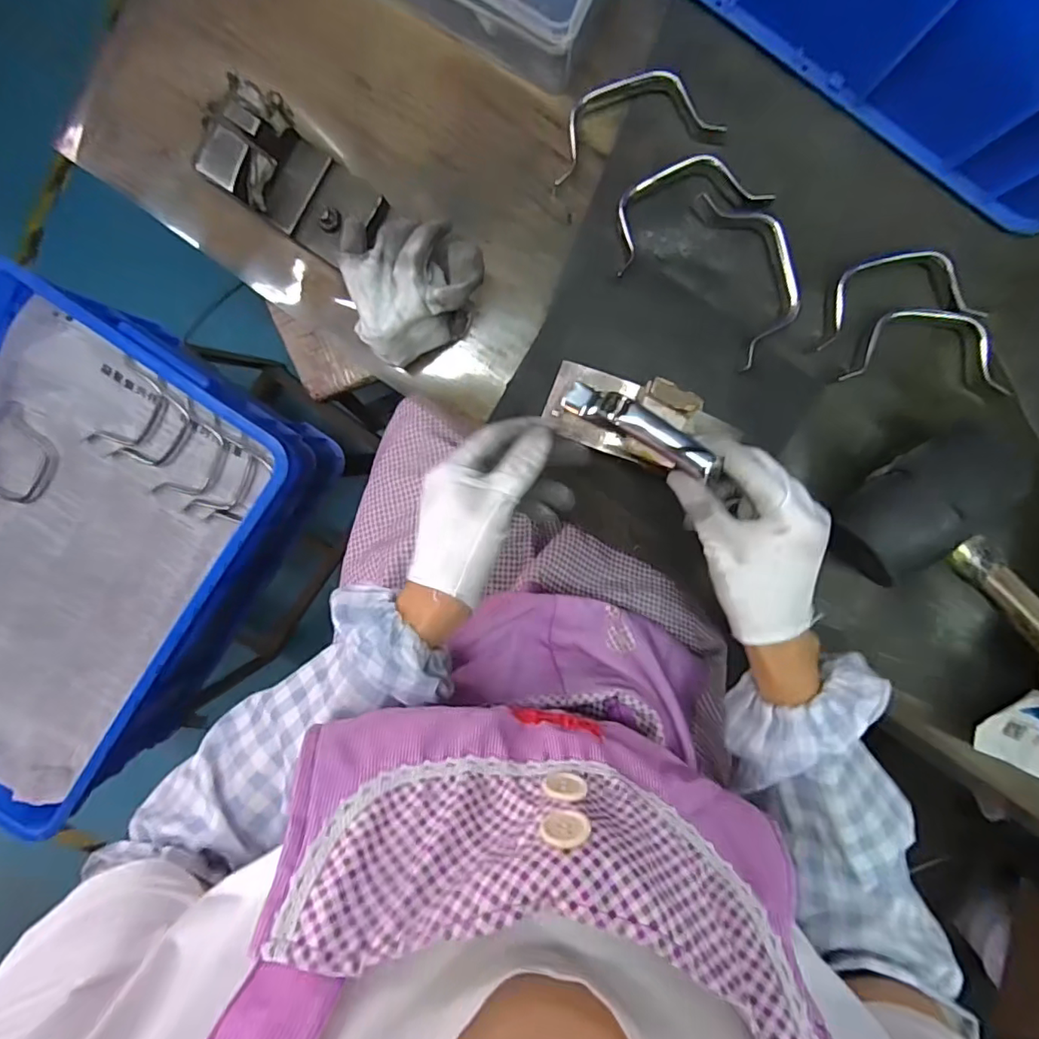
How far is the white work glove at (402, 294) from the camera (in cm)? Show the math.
Edges: (403, 217), (403, 370)
True size ~ 10.9 cm
Size in pixels = 370 - 217 = 153 px
Focal length ~ 560 px
Depth = focal length * true size / size in pixels = 560 * 10.9 / 153 = 39.9 cm
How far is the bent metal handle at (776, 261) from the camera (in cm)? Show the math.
Edges: (699, 195), (752, 369)
True size ~ 13.3 cm
Size in pixels = sqrt((752 - 699)**2 + (369 - 195)**2) = 182 px
Depth = focal length * true size / size in pixels = 560 * 13.3 / 182 = 40.9 cm
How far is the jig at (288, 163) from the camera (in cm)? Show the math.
Edges: (206, 112), (376, 233)
True size ~ 14.5 cm
Size in pixels = sqrt((376 - 206)**2 + (233 - 112)**2) = 209 px
Depth = focal length * true size / size in pixels = 560 * 14.5 / 209 = 38.9 cm
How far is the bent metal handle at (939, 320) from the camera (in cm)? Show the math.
Edges: (838, 377), (1010, 391)
True size ~ 12.8 cm
Size in pixels = sqrt((1010 - 838)**2 + (391 - 377)**2) = 173 px
Depth = focal length * true size / size in pixels = 560 * 12.8 / 173 = 41.4 cm
